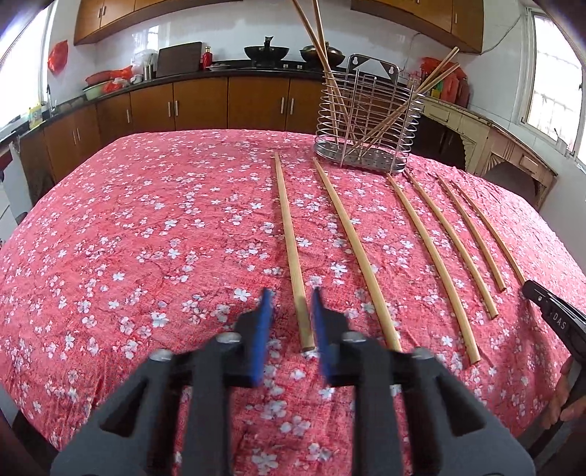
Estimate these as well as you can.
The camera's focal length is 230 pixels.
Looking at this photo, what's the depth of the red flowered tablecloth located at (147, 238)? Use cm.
About 15.8 centimeters.
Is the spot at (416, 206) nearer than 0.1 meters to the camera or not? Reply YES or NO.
NO.
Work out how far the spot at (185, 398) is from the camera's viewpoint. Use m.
Estimated at 0.080 meters.
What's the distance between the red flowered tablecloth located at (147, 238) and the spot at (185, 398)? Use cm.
It's about 12.9 centimeters.
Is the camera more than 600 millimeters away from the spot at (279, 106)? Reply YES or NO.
YES.
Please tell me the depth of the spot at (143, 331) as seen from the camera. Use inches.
Approximately 4.0 inches.
